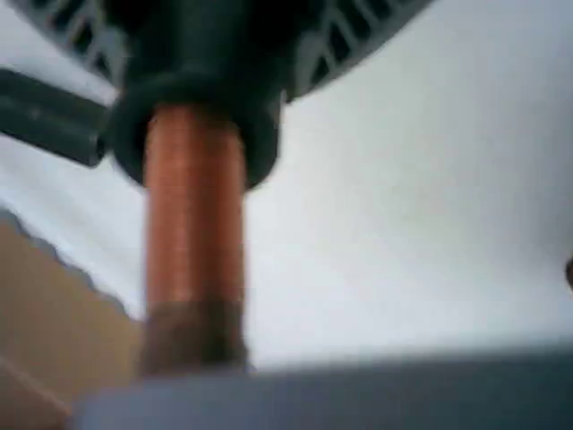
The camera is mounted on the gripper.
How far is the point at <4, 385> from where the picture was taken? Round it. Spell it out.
seventeen centimetres
